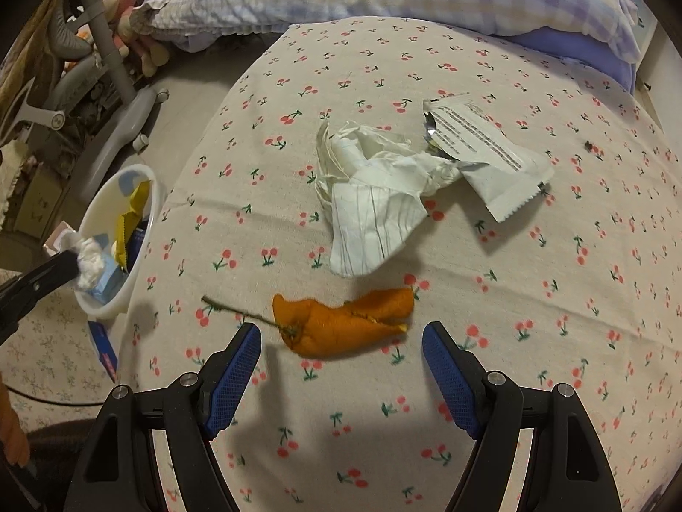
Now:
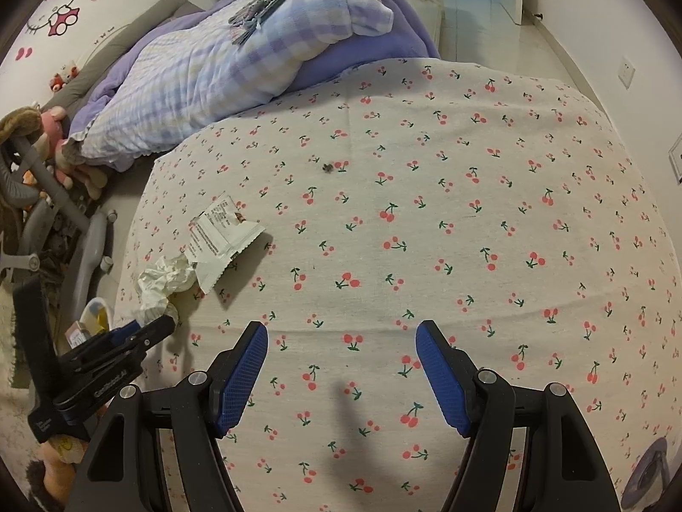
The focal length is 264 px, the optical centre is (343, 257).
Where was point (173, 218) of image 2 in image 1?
[353, 85]
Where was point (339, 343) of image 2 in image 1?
[604, 338]
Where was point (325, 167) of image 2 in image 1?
[587, 144]
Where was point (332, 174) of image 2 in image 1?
[591, 155]
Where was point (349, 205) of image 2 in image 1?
[611, 197]
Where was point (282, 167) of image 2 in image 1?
[537, 111]
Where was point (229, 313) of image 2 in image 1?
[495, 261]
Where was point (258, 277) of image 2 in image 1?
[537, 227]
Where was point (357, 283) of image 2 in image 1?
[622, 280]
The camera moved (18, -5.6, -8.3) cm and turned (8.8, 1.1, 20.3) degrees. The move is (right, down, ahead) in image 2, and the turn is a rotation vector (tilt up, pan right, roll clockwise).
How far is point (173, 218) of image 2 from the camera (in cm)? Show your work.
Same point in image 1: (353, 85)
Lens distortion: too large to triangulate
Depth by eye ~ 28.7 cm
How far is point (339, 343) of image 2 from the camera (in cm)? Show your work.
Same point in image 1: (604, 338)
Lens distortion: too large to triangulate
Depth by eye ~ 18.0 cm
